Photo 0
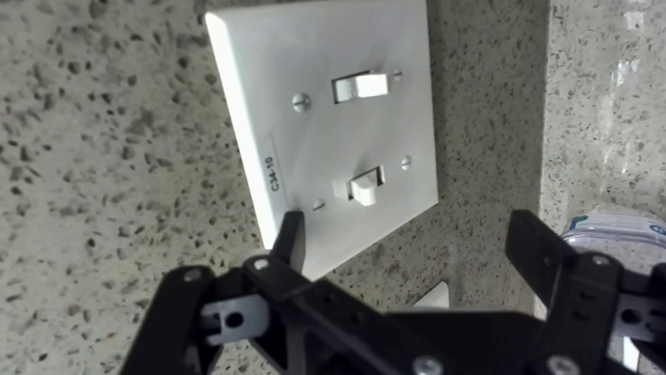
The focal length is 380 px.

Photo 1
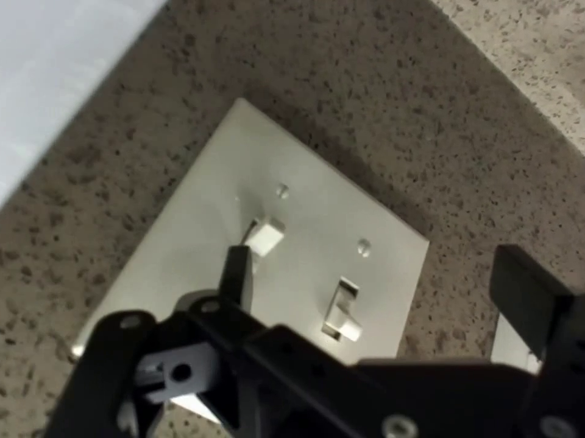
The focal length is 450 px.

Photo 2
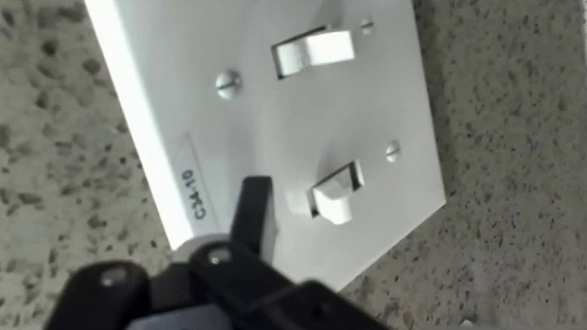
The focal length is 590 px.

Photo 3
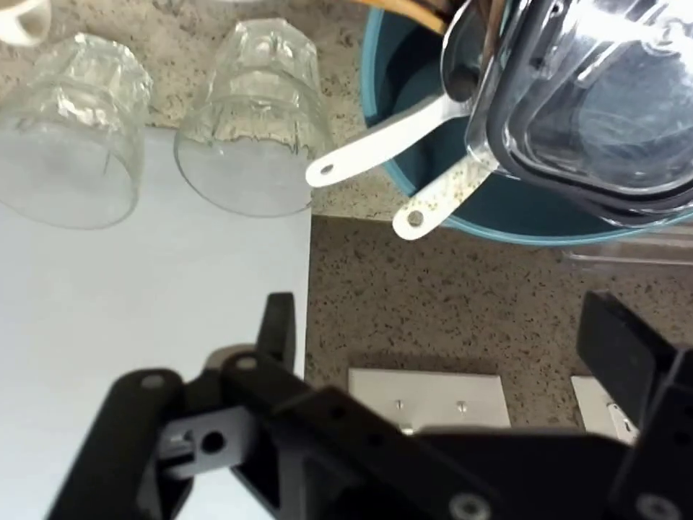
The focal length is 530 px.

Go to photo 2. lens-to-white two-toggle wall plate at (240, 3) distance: 15.9cm
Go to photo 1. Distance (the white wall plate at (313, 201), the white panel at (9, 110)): 11.4cm
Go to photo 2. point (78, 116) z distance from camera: 13.7cm
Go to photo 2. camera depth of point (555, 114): 30.4cm
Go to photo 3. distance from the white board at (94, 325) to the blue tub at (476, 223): 24.3cm
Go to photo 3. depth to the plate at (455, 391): 38.6cm
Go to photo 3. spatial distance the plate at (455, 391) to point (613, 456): 30.5cm
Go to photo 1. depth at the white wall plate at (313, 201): 19.0cm
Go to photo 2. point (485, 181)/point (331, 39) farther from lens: Point (485, 181)
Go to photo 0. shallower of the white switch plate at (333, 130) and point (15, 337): Point (15, 337)
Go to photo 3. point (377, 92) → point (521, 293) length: 26.6cm
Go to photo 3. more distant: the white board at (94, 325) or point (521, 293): Point (521, 293)
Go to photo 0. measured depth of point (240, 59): 13.0cm
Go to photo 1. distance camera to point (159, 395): 11.3cm
